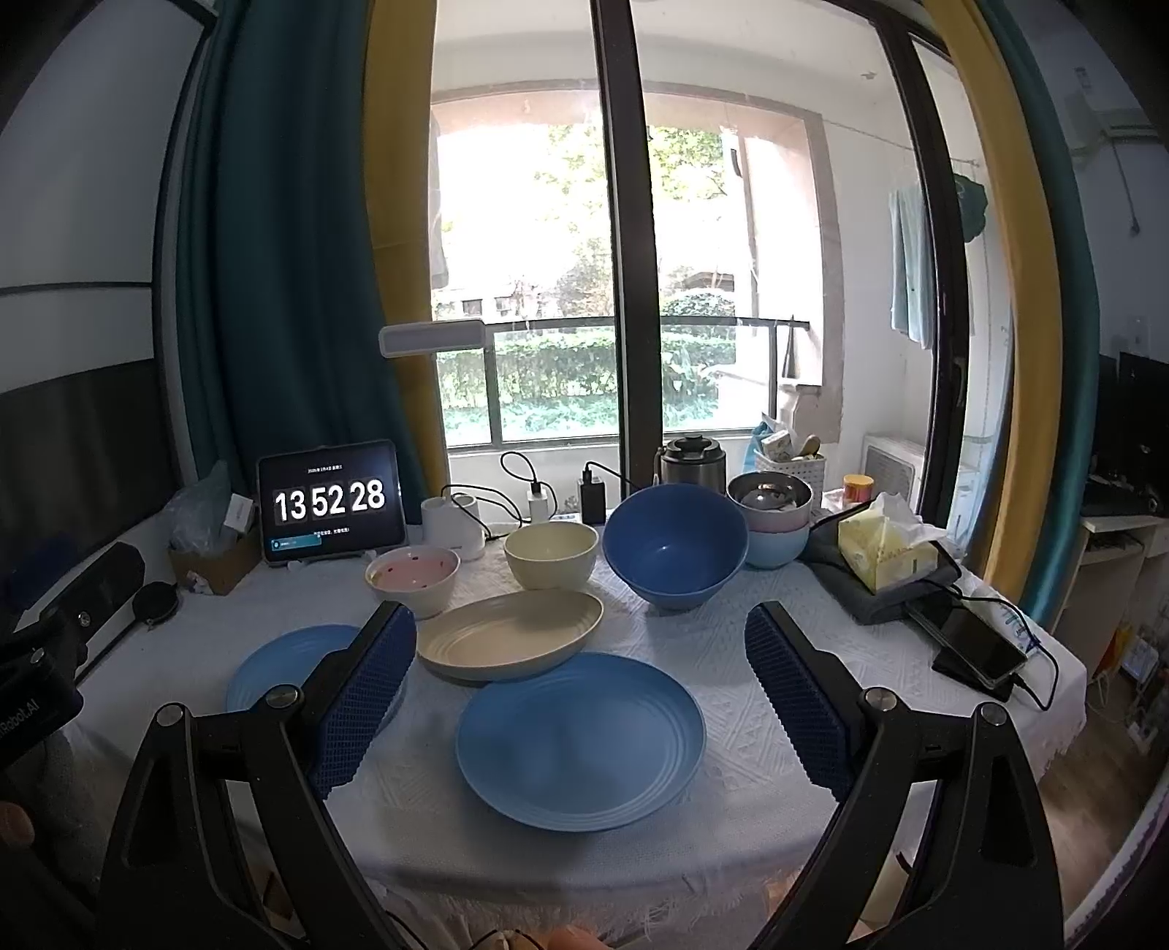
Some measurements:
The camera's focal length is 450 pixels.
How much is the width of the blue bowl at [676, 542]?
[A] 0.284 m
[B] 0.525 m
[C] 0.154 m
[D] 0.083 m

C

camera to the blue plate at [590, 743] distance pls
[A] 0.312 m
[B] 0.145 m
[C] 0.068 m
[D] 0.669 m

A

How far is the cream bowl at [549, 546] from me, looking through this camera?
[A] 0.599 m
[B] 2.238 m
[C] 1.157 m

A

